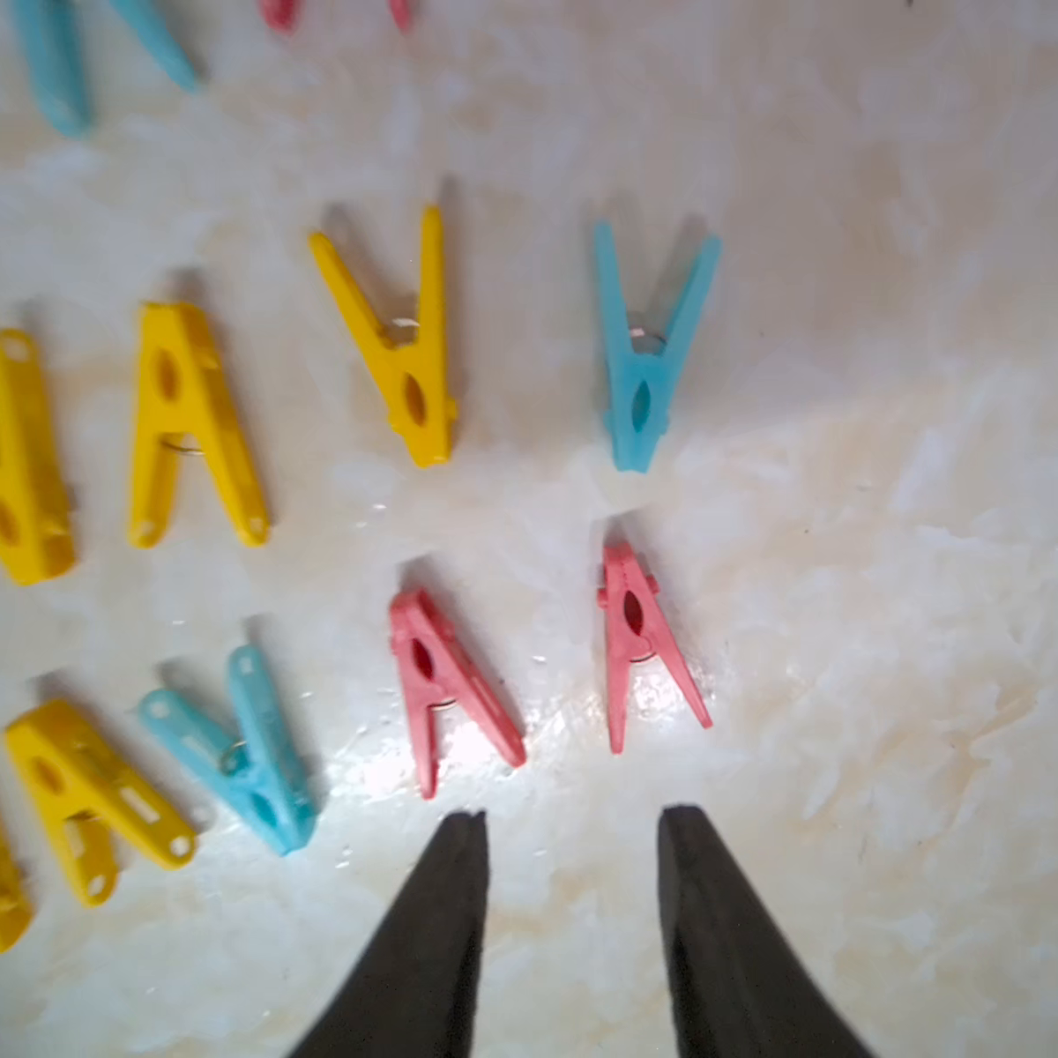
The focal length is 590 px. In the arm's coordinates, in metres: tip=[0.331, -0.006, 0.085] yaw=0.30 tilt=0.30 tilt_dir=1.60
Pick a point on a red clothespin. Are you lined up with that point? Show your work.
Red clothespin: pixel (440, 674)
Spot straight below the gripper: (544, 659)
Error right in the image ~ -0.029 m
Error up in the image ~ 0.002 m
Image right, in the arm's axes = (cos(yaw), sin(yaw)) = (cos(0.30), sin(0.30)) = (0.955, 0.296)
Image up, in the arm's axes = (-sin(yaw), cos(yaw)) = (-0.296, 0.955)
Move = error right * image right + error up * image up = -0.029 * (0.955, 0.296) + 0.002 * (-0.296, 0.955) = (-0.028, -0.007) m
Target = tip + move = (0.331, -0.006) + (-0.028, -0.007) = (0.303, -0.013) m
Length of the move = sqrt((-0.028)**2 + (-0.007)**2) = 0.029 m
Lined up (within 0.02 m)? 0.029 >= 0.02, so no
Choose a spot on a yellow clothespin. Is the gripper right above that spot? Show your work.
Yellow clothespin: pixel (411, 368)
Spot straight below the gripper: (544, 659)
Error right in the image ~ -0.032 m
Error up in the image ~ 0.075 m
Image right, in the arm's axes = (cos(yaw), sin(yaw)) = (cos(0.30), sin(0.30)) = (0.955, 0.296)
Image up, in the arm's axes = (-sin(yaw), cos(yaw)) = (-0.296, 0.955)
Move = error right * image right + error up * image up = -0.032 * (0.955, 0.296) + 0.075 * (-0.296, 0.955) = (-0.053, 0.062) m
Target = tip + move = (0.331, -0.006) + (-0.053, 0.062) = (0.278, 0.056) m
Length of the move = sqrt((-0.053)**2 + 0.062**2) = 0.082 m
Lined up (within 0.02 m)? 0.082 >= 0.02, so no
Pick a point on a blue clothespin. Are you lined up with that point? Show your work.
Blue clothespin: pixel (252, 773)
Spot straight below the gripper: (544, 659)
Error right in the image ~ -0.081 m
Error up in the image ~ -0.025 m
Image right, in the arm's axes = (cos(yaw), sin(yaw)) = (cos(0.30), sin(0.30)) = (0.955, 0.296)
Image up, in the arm's axes = (-sin(yaw), cos(yaw)) = (-0.296, 0.955)
Move = error right * image right + error up * image up = -0.081 * (0.955, 0.296) + (-0.025) * (-0.296, 0.955) = (-0.070, -0.048) m
Target = tip + move = (0.331, -0.006) + (-0.070, -0.048) = (0.261, -0.054) m
Length of the move = sqrt((-0.070)**2 + (-0.048)**2) = 0.085 m
Lined up (within 0.02 m)? 0.085 >= 0.02, so no
